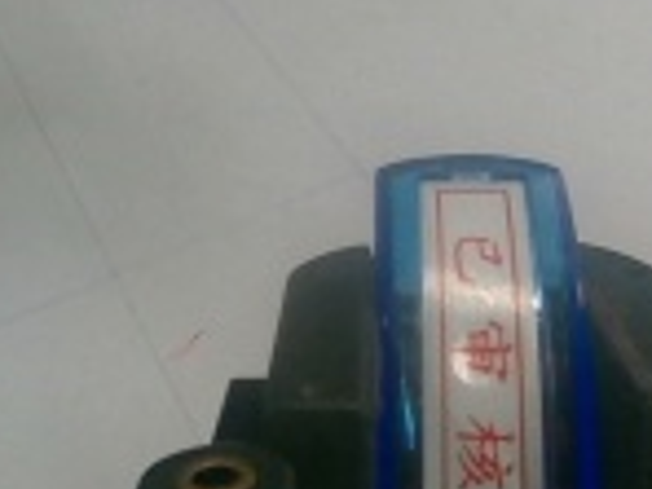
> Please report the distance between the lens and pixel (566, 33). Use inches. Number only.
15.1
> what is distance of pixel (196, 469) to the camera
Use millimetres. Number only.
72
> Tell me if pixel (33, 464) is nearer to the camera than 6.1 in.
No.
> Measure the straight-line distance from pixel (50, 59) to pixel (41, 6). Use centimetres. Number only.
4.2
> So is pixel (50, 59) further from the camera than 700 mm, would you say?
No.
